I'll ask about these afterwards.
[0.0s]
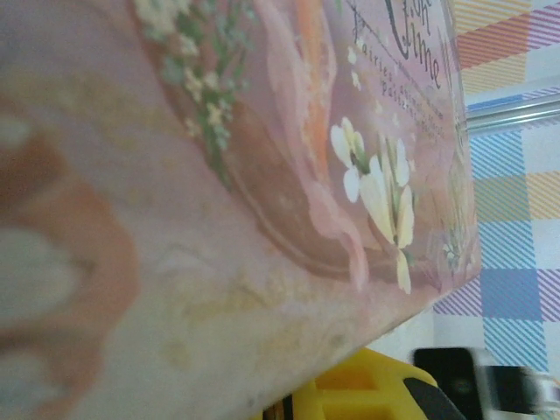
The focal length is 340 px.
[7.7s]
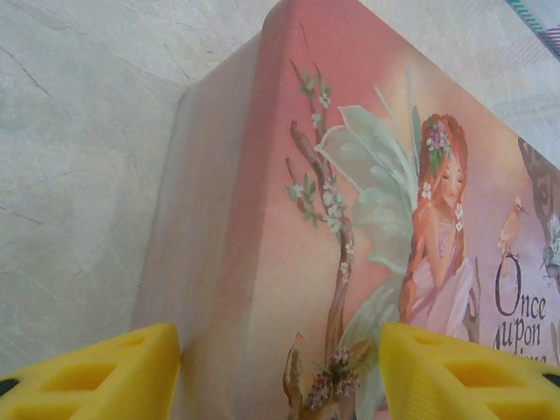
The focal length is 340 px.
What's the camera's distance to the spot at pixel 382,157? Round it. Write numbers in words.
Ten centimetres
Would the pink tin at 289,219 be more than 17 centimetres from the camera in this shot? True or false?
False
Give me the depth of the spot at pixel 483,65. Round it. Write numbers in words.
Thirty-three centimetres
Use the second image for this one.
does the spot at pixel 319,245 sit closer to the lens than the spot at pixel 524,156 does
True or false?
True
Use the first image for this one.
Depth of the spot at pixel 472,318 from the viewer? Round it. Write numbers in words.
Sixty-three centimetres
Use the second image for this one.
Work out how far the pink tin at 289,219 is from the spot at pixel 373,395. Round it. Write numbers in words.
Six centimetres
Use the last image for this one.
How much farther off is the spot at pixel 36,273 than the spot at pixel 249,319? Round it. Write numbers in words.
Four centimetres
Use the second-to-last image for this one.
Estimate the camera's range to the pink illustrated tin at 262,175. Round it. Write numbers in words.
Five centimetres
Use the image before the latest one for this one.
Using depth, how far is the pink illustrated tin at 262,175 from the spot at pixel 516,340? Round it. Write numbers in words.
Seventy-two centimetres
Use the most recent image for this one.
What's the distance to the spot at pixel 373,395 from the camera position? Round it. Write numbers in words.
Ten centimetres
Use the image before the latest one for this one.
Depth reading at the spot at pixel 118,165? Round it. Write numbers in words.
Four centimetres
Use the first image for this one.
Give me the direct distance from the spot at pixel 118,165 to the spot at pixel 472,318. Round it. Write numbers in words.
Seventy-four centimetres
